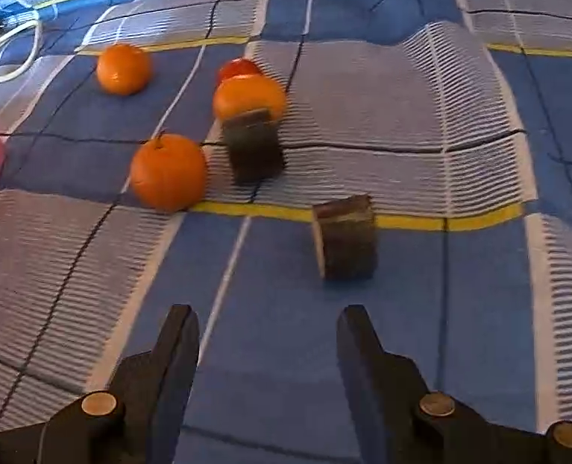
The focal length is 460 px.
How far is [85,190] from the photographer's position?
0.247 meters

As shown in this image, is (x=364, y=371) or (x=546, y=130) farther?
(x=546, y=130)

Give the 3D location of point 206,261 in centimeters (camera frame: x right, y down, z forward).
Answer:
(-3.6, 1.3, 20.6)

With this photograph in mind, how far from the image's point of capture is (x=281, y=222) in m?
0.214

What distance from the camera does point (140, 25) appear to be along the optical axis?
356 millimetres

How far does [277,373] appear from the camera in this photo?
0.167m

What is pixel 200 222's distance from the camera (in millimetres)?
222

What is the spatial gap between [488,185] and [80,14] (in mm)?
432

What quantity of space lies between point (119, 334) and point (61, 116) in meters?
0.193

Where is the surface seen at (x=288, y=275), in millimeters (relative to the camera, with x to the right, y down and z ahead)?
(1, 19, 196)

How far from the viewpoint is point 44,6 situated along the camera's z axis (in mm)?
458

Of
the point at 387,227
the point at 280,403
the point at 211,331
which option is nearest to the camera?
the point at 280,403

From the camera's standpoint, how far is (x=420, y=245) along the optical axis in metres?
0.194

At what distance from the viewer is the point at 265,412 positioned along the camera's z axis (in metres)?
0.157

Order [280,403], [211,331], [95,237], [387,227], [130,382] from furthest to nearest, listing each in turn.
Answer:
1. [95,237]
2. [387,227]
3. [211,331]
4. [280,403]
5. [130,382]

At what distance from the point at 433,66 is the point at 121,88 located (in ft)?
0.685

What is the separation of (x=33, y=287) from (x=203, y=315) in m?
0.095

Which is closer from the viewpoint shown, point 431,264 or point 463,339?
point 463,339

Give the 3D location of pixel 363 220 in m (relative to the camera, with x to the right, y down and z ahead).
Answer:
(0.029, -0.004, 0.173)

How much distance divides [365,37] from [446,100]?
90 millimetres

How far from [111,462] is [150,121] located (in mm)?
250

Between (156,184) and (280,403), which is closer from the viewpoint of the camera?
(280,403)

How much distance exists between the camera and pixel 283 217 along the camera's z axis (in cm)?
21.7
